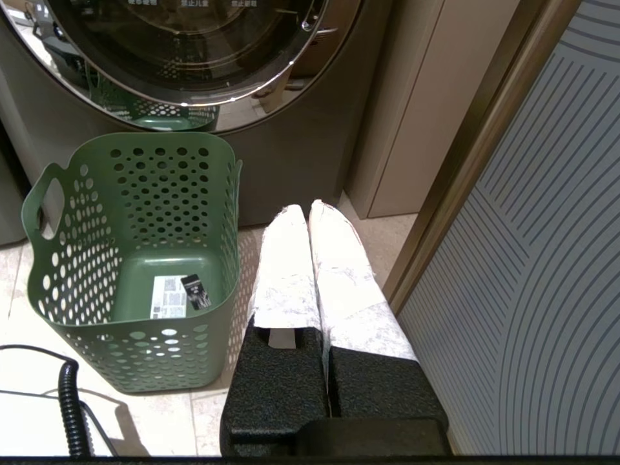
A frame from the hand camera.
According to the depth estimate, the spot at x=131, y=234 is 843 mm from the camera.
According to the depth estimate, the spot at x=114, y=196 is 762 mm from the camera.
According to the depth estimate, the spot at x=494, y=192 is 471 mm from the camera.
